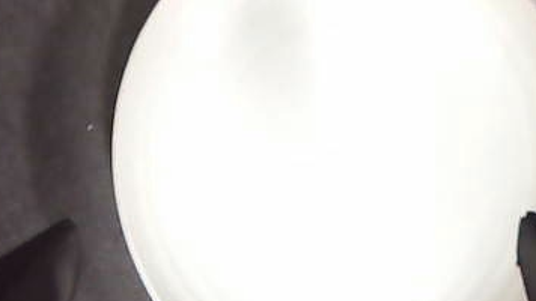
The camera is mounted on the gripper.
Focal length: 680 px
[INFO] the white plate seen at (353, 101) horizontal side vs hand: right
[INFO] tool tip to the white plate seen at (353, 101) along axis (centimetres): 16.9
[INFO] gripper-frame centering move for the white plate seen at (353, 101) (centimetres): right: 2.1, down: 4.5
